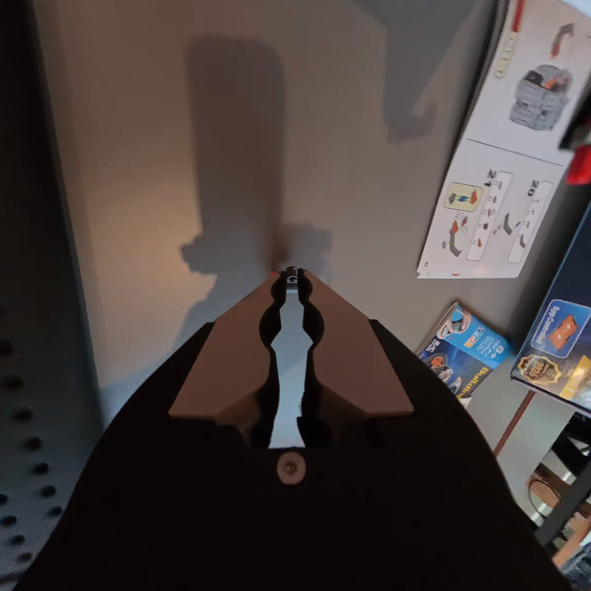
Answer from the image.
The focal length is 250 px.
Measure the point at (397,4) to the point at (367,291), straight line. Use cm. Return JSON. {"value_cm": 17.0}
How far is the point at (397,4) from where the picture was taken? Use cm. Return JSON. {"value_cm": 13.6}
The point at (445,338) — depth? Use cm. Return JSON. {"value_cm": 24.6}
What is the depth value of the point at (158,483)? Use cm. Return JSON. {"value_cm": 4.8}
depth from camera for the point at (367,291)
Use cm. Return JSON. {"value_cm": 20.2}
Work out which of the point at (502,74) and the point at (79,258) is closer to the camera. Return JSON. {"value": "point at (79,258)"}
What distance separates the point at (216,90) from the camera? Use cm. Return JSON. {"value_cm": 12.6}
